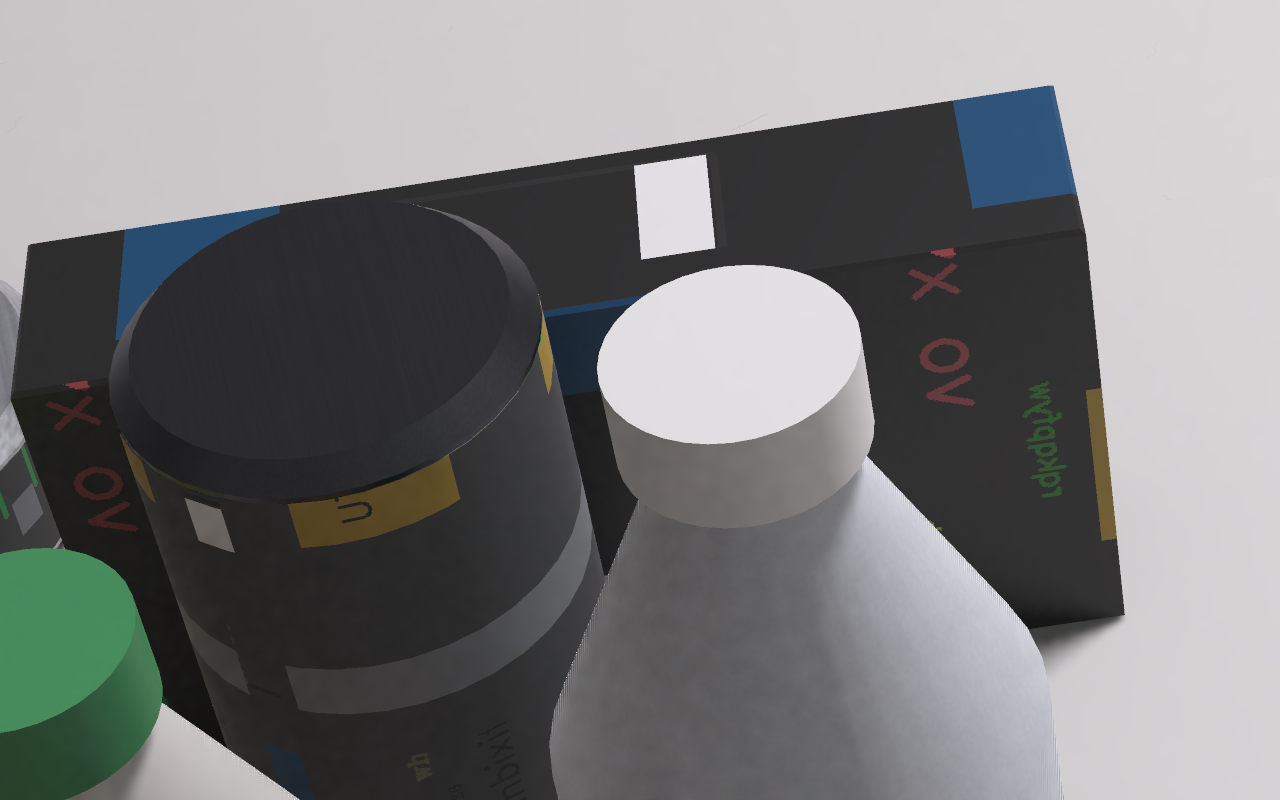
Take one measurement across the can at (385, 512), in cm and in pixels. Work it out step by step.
Actual size ≈ 6.4 cm
Opposite edges: (165, 564), (578, 468)
Apparent size = √((578 - 165)² + (564 - 468)²) = 424 px
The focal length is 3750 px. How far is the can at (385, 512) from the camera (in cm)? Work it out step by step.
Distance = focal length × actual size / apparent size = 3750 × 6.4 / 424 = 56.6 cm
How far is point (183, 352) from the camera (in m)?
0.56
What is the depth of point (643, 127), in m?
0.78
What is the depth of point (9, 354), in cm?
70.3
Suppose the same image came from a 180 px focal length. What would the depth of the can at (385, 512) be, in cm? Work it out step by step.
Distance = focal length × actual size / apparent size = 180 × 6.4 / 424 = 2.7 cm
